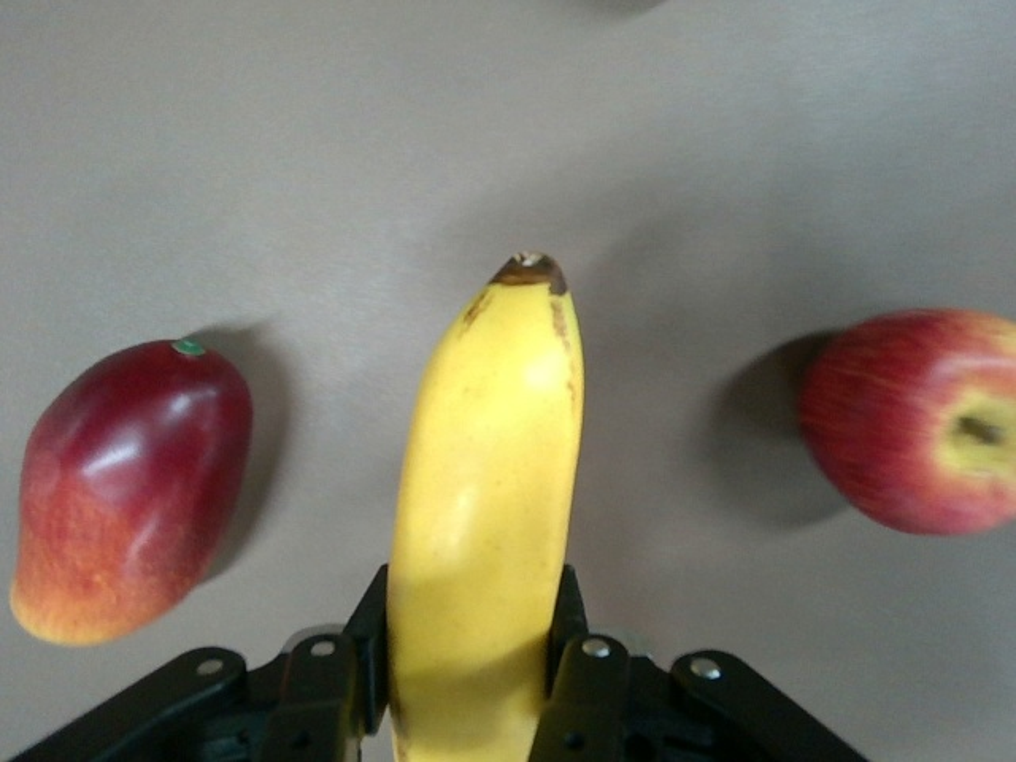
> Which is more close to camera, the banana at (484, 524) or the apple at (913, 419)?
the banana
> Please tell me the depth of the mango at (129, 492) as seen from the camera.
19.6cm
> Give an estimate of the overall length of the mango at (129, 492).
10.9cm
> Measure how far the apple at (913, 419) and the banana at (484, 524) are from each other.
13.6cm
